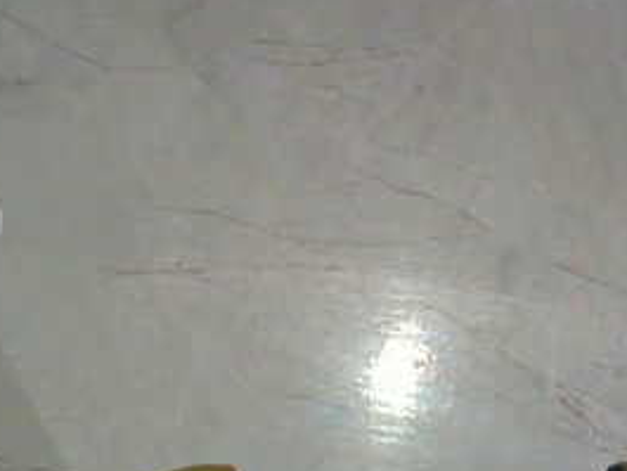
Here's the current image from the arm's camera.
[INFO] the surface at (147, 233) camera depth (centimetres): 22.4
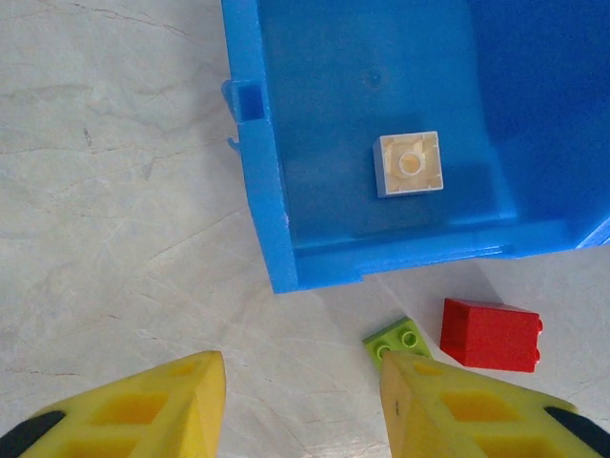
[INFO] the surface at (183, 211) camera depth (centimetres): 22.2
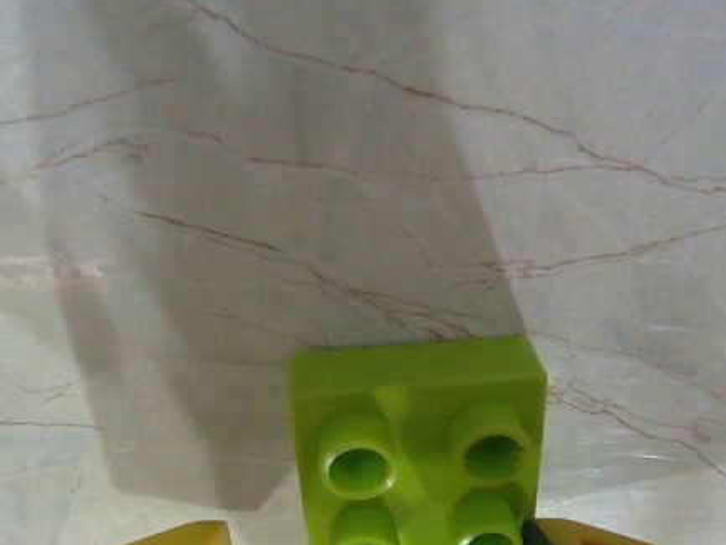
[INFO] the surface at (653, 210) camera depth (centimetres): 7.9
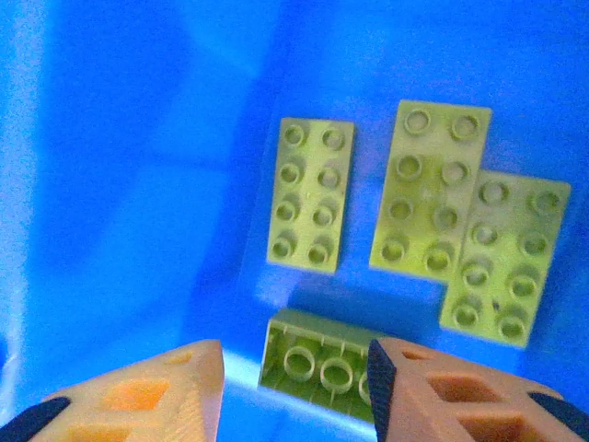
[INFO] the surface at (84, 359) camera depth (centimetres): 9.8
